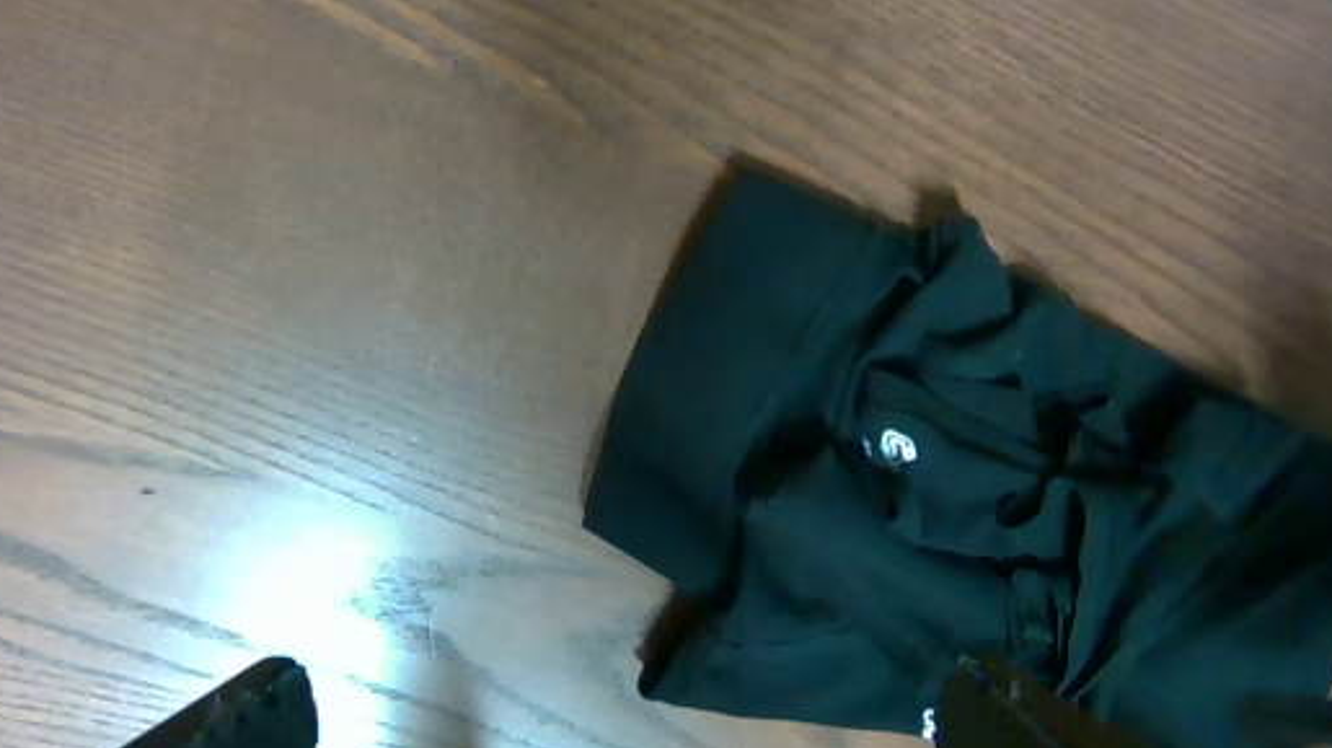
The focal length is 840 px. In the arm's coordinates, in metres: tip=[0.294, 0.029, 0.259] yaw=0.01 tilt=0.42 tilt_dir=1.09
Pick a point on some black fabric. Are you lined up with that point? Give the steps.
Black fabric: at (1121, 534)
Spot straight below the gripper: (496, 426)
Offset right in the picture ≈ 0.286 m
Offset up in the picture ≈ -0.051 m
Picture right, in the arm's axes = (cos(yaw), sin(yaw)) = (cos(0.01), sin(0.01)) = (1.000, 0.010)
Picture up, in the arm's axes = (-sin(yaw), cos(yaw)) = (-0.010, 1.000)
Move = offset right * picture right + offset up * picture up = 0.286 * (1.000, 0.010) + (-0.051) * (-0.010, 1.000) = (0.287, -0.048) m
New position = tip + move = (0.294, 0.029) + (0.287, -0.048) = (0.581, -0.019) m
Length of the move = sqrt(0.287^2 + (-0.048)^2) = 0.291 m
Lined up (within 0.02 m)? 0.291 >= 0.02, so no
